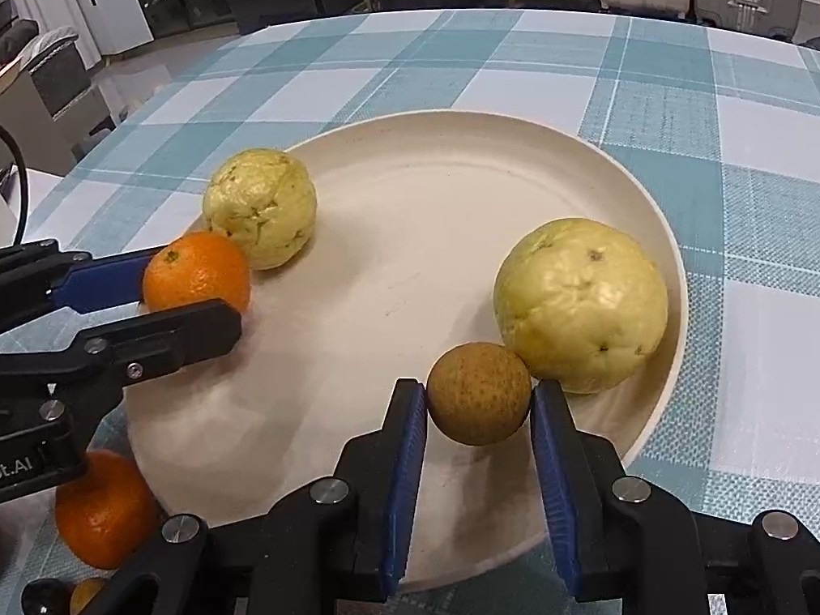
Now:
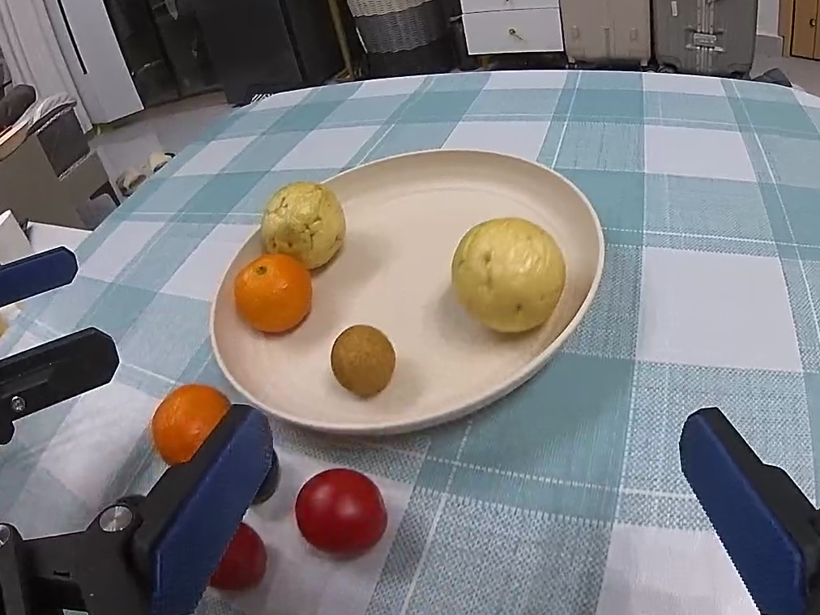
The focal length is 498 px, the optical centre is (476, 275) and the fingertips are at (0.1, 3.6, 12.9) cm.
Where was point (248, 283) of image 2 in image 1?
[156, 273]
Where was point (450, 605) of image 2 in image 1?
out of view
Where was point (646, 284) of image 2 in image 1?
[728, 333]
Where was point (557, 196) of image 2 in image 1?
[613, 192]
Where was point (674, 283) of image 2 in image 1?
[765, 334]
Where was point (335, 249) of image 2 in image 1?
[296, 247]
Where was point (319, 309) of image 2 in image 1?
[270, 328]
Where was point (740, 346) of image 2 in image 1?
out of view
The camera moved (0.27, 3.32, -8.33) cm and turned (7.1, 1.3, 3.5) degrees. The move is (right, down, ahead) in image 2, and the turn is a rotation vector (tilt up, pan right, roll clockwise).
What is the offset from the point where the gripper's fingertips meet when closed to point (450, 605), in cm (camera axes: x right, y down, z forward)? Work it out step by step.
Match in image 1: out of view, so can't triangulate
Depth ≈ 14.3 cm
Right of the camera ≈ -0.9 cm
Down from the camera ≈ 11.3 cm
From the fingertips = (right, down, depth) - fingertips = (-0.9, 11.3, 14.3) - (0.1, 3.6, 12.9) = (-1.0, 7.7, 1.4) cm
Between the fingers? no
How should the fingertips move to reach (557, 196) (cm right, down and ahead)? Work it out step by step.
Match in image 1: (613, 192)
Lens distortion: small
Corrected for the turn = (613, 192) rotated by (-7.1, -1.3, -3.5) degrees = (596, 247)
Shift in y = 247 - 196 = 51 px
Pixels from centre = 247 - 275 = -28 px
Depth = (focal length * move down - pixels from centre * move ahead) / shift = (498 * 3.32 - (-28) * (-8.33)) / 51 = (1653.36 - 233.24) / 51 = 1420.12 / 51 = 27.8 cm
Right of the camera = (x - centre x) * depth / focal length = (557 - 476) * 27.8 / 498 = 4.5 cm
Down from the camera = (y - centre y) * depth / focal length = (196 - 275) * 27.8 / 498 = -4.4 cm
From the fingertips = (right, down, depth) - fingertips = (4.5, -4.4, 27.8) - (0.1, 3.6, 12.9) = (4.4, -8.0, 14.9) cm
Between the fingers? no
